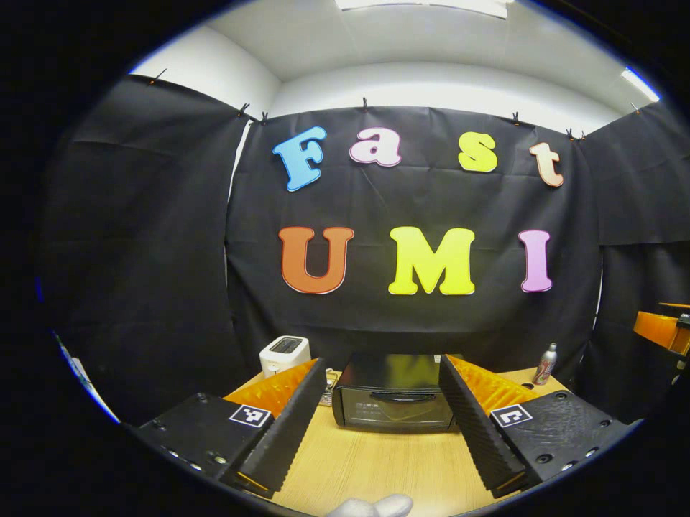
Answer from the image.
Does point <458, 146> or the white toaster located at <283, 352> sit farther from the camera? point <458, 146>
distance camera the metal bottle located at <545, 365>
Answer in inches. 17.2 inches
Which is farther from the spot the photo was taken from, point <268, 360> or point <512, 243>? point <512, 243>
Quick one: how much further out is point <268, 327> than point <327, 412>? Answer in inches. 15.5 inches
